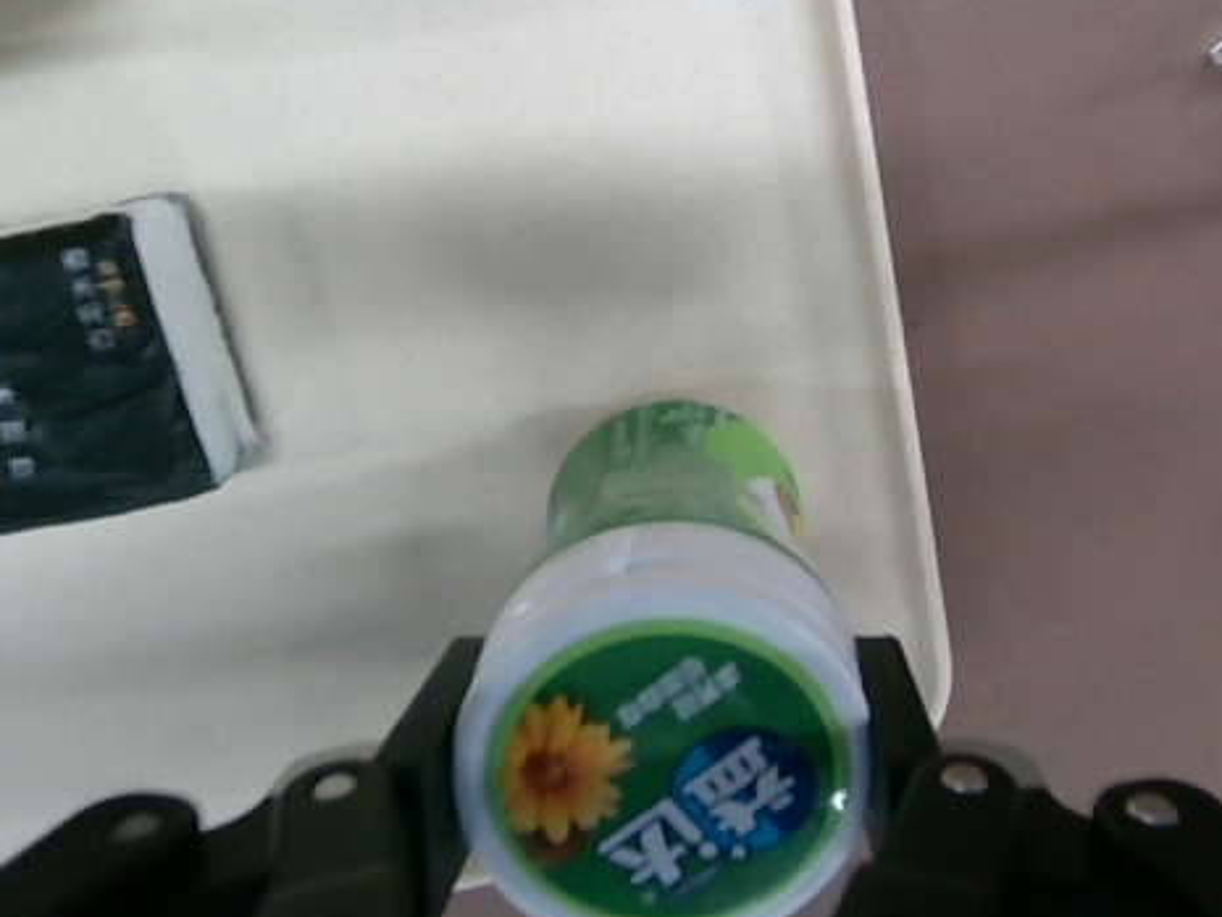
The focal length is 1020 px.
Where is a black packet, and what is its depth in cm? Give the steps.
Position in the image: (43, 387)
Endpoints: (20, 233), (82, 518)
Size in pixels = √((82 − 20)² + (518 − 233)²) = 292 px
Real size ≈ 5.2 cm
Depth = focal length × real size / size in pixels = 1020 × 5.2 / 292 = 18.2 cm
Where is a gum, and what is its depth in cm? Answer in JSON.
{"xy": [658, 750], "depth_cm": 12.7}
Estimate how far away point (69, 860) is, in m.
0.093
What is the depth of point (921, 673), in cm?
23.3
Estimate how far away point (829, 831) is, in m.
0.130
